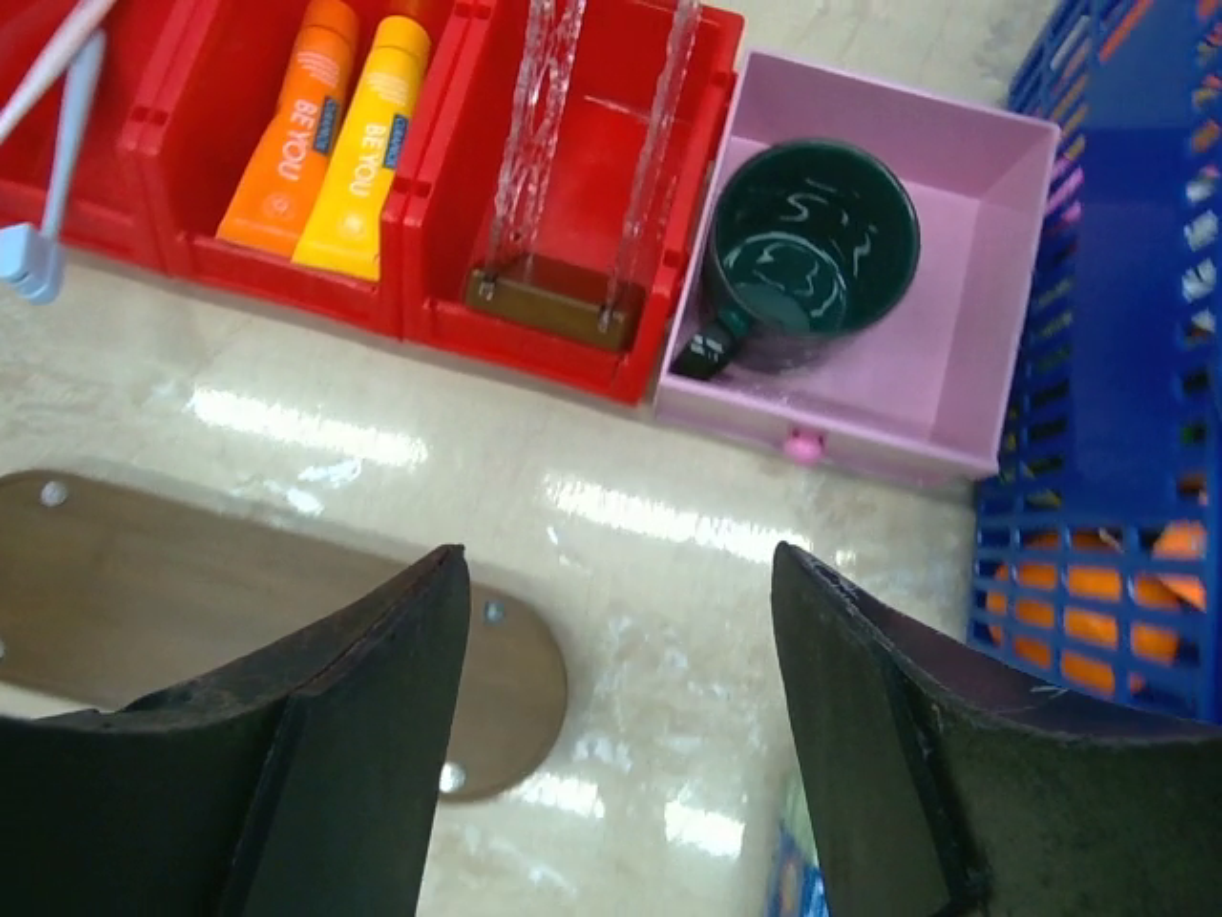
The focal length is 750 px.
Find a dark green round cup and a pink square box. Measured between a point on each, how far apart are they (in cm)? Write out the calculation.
Dark green round cup: at (812, 256), depth ≈ 38.2 cm
Pink square box: at (905, 402), depth ≈ 39.5 cm
Difference in the image plane ≈ 9.0 cm
Depth difference = 39.5 − 38.2 = 1.3 cm
Straight-line distance = √(difference in the image plane² + depth difference²) = √(9.0² + 1.3²) = 9.1 cm
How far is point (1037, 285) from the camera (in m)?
0.346
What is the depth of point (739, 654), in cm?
37.9
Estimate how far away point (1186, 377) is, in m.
0.235
